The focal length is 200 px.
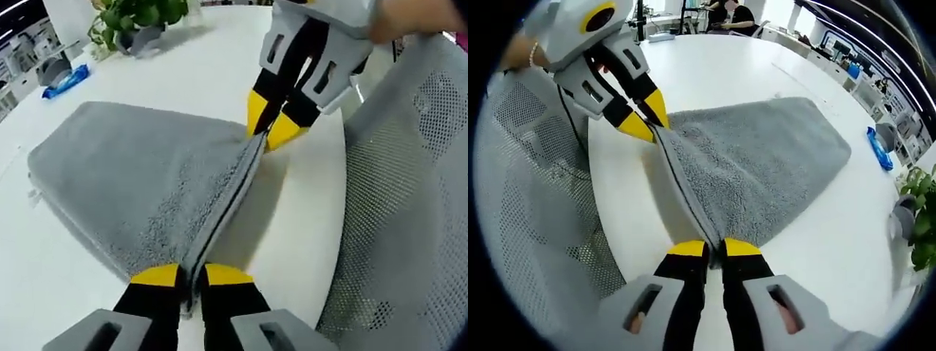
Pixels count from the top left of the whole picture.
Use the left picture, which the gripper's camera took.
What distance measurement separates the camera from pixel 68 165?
0.181 meters

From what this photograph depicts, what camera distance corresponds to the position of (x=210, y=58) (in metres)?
0.386

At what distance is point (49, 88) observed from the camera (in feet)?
1.219

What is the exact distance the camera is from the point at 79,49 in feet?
6.487

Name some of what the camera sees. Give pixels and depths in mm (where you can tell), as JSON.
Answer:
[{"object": "grey towel", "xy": [145, 178], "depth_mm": 165}, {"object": "white table", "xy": [9, 265]}, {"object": "potted plant", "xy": [135, 4]}]

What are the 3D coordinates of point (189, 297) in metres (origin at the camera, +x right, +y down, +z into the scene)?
(-0.023, 0.072, 0.101)

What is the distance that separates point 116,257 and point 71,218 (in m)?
0.075

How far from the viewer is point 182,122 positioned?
0.205 metres

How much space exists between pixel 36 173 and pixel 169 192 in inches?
8.93

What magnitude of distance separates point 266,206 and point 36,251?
26.3 centimetres

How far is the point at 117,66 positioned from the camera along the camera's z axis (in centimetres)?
43.8

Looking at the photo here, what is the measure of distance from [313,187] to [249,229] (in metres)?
0.075

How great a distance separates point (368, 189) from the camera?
0.556 feet

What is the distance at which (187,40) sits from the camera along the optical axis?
0.497m

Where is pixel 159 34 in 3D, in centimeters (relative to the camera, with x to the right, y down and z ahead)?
(-18.9, -39.2, 42.7)

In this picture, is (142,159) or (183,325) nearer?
(183,325)

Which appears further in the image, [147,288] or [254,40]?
[254,40]

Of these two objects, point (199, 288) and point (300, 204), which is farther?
point (300, 204)
